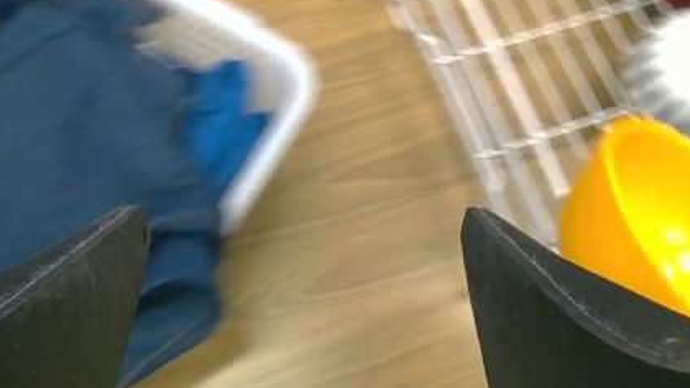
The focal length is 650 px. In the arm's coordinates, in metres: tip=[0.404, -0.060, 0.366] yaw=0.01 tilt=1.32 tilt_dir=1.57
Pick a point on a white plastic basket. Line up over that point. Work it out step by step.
White plastic basket: pixel (206, 30)
Spot straight below the gripper: (296, 376)
Offset right in the image ≈ -0.070 m
Offset up in the image ≈ 0.223 m
Image right, in the arm's axes = (cos(yaw), sin(yaw)) = (cos(0.01), sin(0.01)) = (1.000, 0.010)
Image up, in the arm's axes = (-sin(yaw), cos(yaw)) = (-0.010, 1.000)
Move = offset right × image right + offset up × image up = -0.070 × (1.000, 0.010) + 0.223 × (-0.010, 1.000) = (-0.072, 0.222) m
New position = tip + move = (0.404, -0.060) + (-0.072, 0.222) = (0.332, 0.162) m
Length of the move = √((-0.072)² + 0.222²) = 0.233 m
Lined up already (within 0.02 m)? 0.233 ≥ 0.02, so no
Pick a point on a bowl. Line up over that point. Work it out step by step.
Bowl: pixel (662, 222)
Spot straight below the gripper: (296, 376)
Offset right in the image ≈ 0.148 m
Offset up in the image ≈ 0.036 m
Image right, in the arm's axes = (cos(yaw), sin(yaw)) = (cos(0.01), sin(0.01)) = (1.000, 0.010)
Image up, in the arm's axes = (-sin(yaw), cos(yaw)) = (-0.010, 1.000)
Move = offset right × image right + offset up × image up = 0.148 × (1.000, 0.010) + 0.036 × (-0.010, 1.000) = (0.148, 0.037) m
New position = tip + move = (0.404, -0.060) + (0.148, 0.037) = (0.552, -0.023) m
Length of the move = √(0.148² + 0.037²) = 0.153 m
Lined up already (within 0.02 m)? 0.153 ≥ 0.02, so no
